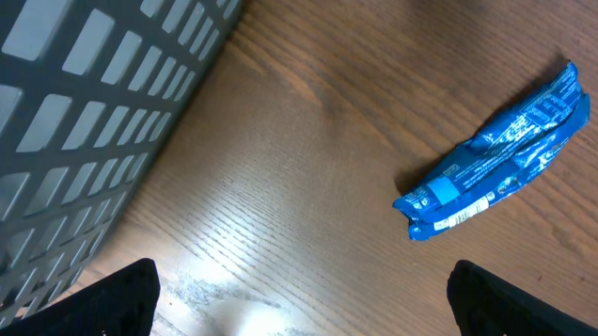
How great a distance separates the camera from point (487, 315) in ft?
0.252

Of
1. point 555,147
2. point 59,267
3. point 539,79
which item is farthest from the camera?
point 539,79

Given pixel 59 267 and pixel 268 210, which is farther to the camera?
pixel 268 210

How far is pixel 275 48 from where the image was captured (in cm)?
27.8

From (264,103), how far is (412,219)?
0.557ft

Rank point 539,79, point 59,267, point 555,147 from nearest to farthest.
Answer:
point 59,267
point 555,147
point 539,79

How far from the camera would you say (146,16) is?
0.454 feet

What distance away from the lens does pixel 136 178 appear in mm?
256

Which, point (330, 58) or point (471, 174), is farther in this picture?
point (330, 58)

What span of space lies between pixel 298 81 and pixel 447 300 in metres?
0.250

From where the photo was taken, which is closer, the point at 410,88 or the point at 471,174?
the point at 471,174

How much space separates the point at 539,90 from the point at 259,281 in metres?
0.302

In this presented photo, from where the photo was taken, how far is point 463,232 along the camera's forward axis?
11.12 inches

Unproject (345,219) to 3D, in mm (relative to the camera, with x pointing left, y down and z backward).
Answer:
(-44, 48, -286)

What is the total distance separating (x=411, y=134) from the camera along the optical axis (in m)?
0.278

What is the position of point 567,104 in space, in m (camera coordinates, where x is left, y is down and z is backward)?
(-0.223, -0.052, -0.249)

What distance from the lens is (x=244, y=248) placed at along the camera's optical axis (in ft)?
0.955

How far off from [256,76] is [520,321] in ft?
0.853

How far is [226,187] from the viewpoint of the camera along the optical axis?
0.944ft

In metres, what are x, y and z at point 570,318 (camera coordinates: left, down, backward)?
(-0.054, 0.030, -0.060)

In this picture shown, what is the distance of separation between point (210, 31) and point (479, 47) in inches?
9.13

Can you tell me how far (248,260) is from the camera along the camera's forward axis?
29.2 centimetres

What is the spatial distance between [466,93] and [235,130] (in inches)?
8.42
